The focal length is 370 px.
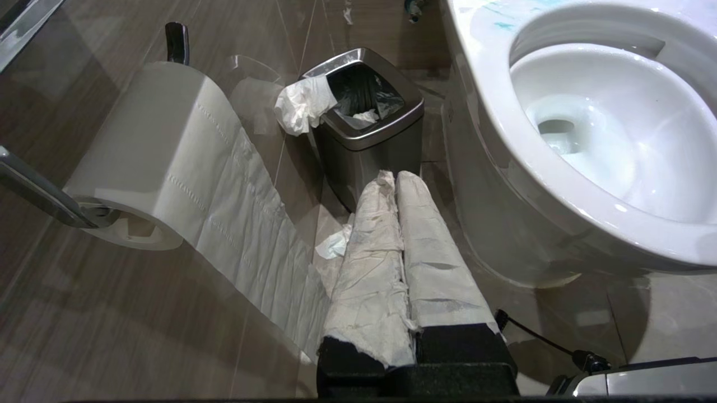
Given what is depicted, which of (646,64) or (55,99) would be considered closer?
(55,99)

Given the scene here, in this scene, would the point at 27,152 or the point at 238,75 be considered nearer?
the point at 27,152

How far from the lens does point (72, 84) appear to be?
0.246 m

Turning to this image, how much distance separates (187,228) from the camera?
8.12 inches

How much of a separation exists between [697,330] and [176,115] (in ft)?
3.163

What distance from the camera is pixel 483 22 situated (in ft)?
1.814

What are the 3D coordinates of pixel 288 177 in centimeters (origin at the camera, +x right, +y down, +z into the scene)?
(-13.2, -5.6, 69.5)

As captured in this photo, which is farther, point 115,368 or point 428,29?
point 428,29

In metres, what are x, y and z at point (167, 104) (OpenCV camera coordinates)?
(-0.114, -0.061, 0.219)

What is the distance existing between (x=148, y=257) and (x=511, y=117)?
1.392 feet

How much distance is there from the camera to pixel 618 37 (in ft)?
1.898

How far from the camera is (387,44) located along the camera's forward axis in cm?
110.4

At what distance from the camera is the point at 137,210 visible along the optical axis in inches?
7.16

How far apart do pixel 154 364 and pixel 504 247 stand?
25.12 inches

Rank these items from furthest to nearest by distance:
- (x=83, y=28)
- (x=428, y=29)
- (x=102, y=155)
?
(x=428, y=29), (x=83, y=28), (x=102, y=155)

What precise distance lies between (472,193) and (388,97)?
0.276m

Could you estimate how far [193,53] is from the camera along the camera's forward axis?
386 mm

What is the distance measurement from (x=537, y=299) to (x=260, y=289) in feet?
2.145

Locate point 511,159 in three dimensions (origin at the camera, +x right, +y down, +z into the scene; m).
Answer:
(0.182, -0.056, 0.429)

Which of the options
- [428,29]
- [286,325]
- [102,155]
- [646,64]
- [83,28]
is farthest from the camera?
[428,29]

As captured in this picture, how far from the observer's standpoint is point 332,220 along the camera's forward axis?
907 mm

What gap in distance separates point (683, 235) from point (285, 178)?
56.4cm

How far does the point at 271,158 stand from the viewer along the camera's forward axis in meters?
0.612
